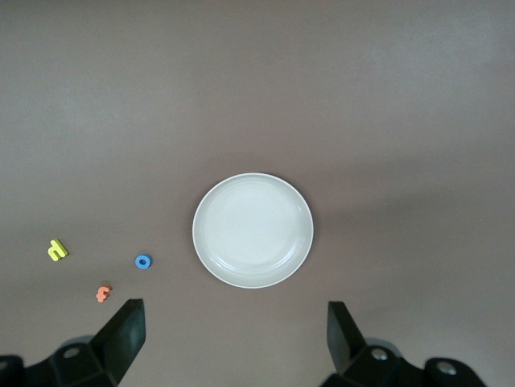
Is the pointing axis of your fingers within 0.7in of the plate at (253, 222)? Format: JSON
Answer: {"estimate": false}
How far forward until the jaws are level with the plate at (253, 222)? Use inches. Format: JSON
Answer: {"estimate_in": 14}
